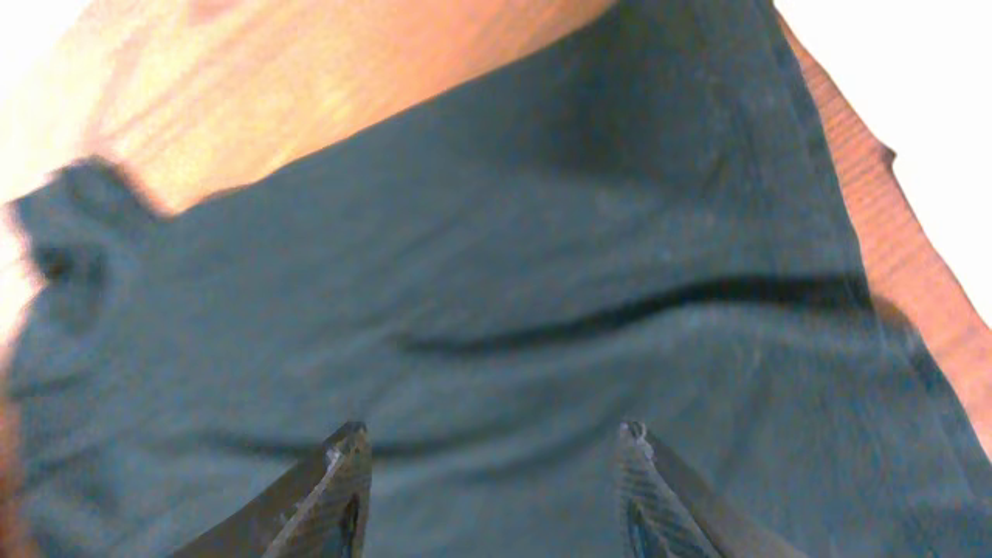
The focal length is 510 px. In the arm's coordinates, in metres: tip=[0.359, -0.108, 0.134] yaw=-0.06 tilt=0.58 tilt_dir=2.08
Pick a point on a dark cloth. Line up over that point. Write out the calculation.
Dark cloth: pixel (552, 264)
Spot straight below the gripper: (599, 366)
Error right in the image ≈ -0.022 m
Error up in the image ≈ 0.049 m
Image right, in the arm's axes = (cos(yaw), sin(yaw)) = (cos(-0.06), sin(-0.06)) = (0.998, -0.060)
Image up, in the arm's axes = (-sin(yaw), cos(yaw)) = (0.060, 0.998)
Move = error right × image right + error up × image up = -0.022 × (0.998, -0.060) + 0.049 × (0.060, 0.998) = (-0.019, 0.050) m
New position = tip + move = (0.359, -0.108) + (-0.019, 0.050) = (0.340, -0.058) m
Length of the move = √((-0.019)² + 0.050²) = 0.053 m
Lined up already (within 0.02 m)? 0.053 ≥ 0.02, so no
